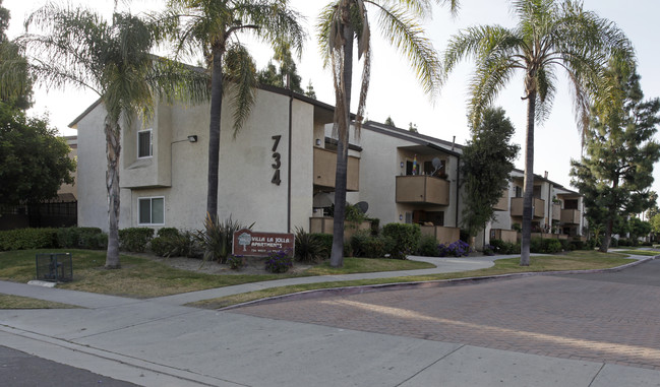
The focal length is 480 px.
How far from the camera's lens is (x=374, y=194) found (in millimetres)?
25000

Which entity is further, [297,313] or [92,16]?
[92,16]

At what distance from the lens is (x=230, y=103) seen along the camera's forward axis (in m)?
17.5

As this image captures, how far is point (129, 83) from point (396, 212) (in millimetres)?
14732

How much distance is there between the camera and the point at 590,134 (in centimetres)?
1802

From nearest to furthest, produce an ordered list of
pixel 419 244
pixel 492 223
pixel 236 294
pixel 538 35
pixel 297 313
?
pixel 297 313 → pixel 236 294 → pixel 538 35 → pixel 419 244 → pixel 492 223

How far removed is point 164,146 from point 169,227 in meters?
3.20

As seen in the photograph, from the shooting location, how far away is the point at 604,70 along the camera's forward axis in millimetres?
17484

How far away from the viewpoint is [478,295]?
1111cm

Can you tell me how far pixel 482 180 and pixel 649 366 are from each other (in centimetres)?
2070

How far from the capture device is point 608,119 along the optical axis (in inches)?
685

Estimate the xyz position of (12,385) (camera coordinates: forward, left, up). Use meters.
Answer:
(5.08, 3.34, -2.02)

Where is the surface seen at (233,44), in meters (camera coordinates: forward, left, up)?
(16.19, 3.24, 5.01)

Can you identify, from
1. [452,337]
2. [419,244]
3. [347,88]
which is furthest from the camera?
[419,244]

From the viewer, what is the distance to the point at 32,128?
69.3 feet

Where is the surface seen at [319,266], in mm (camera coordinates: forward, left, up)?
(14922, 314, -2261)

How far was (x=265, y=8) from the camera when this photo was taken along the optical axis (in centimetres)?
1538

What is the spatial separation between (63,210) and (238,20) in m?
15.4

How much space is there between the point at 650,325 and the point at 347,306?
16.8 feet

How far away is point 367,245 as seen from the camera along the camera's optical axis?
17641mm

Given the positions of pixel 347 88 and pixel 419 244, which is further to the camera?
pixel 419 244

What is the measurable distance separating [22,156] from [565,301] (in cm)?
2085

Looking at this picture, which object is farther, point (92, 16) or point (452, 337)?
point (92, 16)
